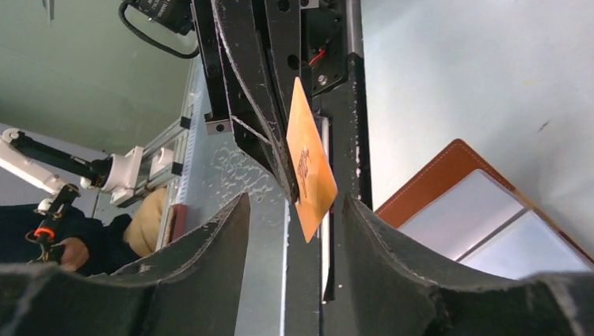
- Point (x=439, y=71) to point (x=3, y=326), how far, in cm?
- Best guess: 38.6cm.
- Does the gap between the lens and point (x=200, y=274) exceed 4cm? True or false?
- True
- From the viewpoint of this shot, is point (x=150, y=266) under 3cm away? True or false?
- False
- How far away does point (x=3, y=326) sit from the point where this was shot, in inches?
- About 1.2in.
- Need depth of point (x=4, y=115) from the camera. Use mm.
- Somewhere near 1616mm.
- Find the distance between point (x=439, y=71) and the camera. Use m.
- Depth: 0.354m.
